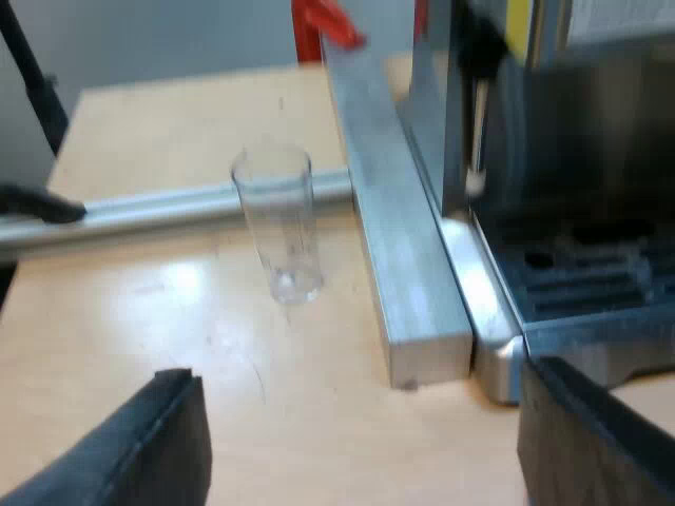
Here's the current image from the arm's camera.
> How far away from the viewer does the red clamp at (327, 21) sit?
Roughly 66.4 centimetres.
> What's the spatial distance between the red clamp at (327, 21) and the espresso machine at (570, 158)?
Roughly 34.0 centimetres.
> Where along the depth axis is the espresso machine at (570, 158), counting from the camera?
Roughly 43.1 centimetres.
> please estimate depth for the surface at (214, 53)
Roughly 101.1 centimetres.
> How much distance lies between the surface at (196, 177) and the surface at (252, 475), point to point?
Roughly 31.7 centimetres.
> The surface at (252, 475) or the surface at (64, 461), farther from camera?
The surface at (252, 475).
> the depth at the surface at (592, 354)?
Roughly 36.8 centimetres.
